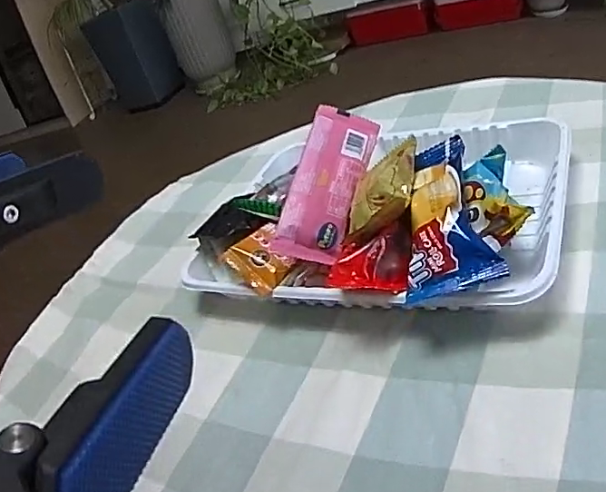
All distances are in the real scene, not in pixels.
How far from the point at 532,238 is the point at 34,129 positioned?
3.709 metres

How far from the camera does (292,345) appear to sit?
1.200 ft

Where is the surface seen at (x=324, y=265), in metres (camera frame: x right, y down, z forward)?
(0.014, 0.013, 0.378)

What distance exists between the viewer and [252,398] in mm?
341

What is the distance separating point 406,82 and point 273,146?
1422mm

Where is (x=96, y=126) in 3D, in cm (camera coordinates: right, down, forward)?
(-120.7, -63.5, 299.7)

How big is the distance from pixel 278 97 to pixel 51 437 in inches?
90.09

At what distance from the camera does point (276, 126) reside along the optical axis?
2.046 metres

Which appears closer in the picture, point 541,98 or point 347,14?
point 541,98

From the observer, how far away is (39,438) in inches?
3.14

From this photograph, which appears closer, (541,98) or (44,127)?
(541,98)

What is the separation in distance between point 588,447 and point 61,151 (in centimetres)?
307.4

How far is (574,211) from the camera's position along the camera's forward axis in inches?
13.95

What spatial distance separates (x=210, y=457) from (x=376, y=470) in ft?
0.339

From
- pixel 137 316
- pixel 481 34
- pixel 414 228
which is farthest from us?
pixel 481 34

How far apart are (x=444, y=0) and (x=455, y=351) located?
2130 millimetres

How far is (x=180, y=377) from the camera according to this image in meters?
0.113

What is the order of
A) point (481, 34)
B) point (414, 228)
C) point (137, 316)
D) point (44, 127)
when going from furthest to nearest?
point (44, 127)
point (481, 34)
point (137, 316)
point (414, 228)

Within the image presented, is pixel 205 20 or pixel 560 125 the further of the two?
pixel 205 20

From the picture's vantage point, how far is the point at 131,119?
2.836 m

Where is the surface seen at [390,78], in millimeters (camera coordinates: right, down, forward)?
(321, -626, 2000)

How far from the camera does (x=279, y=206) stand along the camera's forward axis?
403 millimetres

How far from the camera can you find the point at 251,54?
2.565 m
